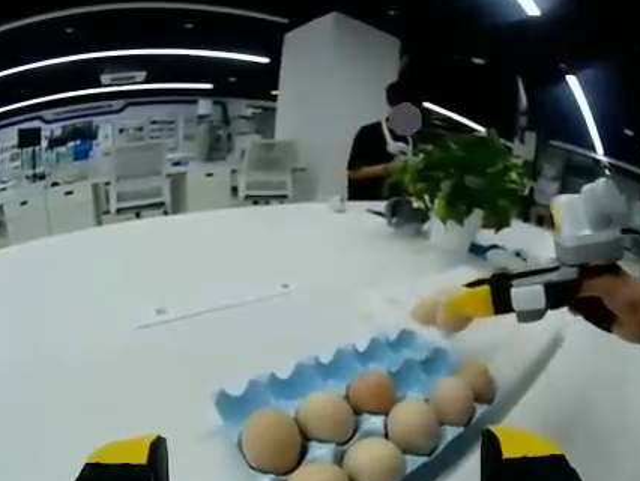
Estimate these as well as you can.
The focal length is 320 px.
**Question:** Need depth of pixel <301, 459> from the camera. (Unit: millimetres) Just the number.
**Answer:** 179

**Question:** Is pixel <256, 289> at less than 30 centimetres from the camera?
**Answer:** no

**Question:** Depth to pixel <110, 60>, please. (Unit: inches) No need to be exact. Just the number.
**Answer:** 160

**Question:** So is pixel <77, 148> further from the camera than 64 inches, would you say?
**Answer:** yes

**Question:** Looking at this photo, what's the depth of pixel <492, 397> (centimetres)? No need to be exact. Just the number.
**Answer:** 25

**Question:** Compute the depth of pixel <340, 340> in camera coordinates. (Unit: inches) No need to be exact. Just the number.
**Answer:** 15

